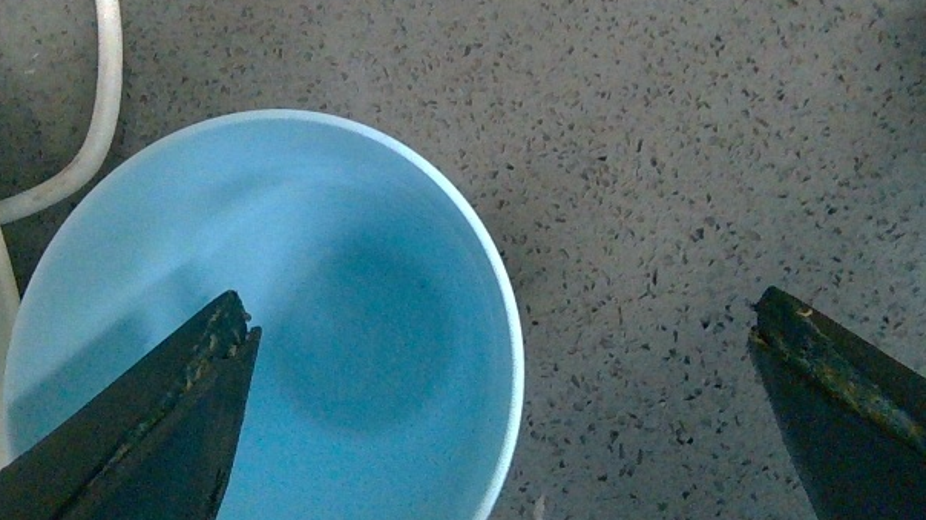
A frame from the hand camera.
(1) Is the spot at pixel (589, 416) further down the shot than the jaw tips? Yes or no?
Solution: yes
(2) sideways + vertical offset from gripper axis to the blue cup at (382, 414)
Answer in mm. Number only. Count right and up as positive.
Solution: -23, -68
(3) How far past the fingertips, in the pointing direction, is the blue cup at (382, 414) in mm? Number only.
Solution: 31
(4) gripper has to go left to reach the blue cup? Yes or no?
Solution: yes
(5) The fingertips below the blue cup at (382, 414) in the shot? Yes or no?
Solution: no
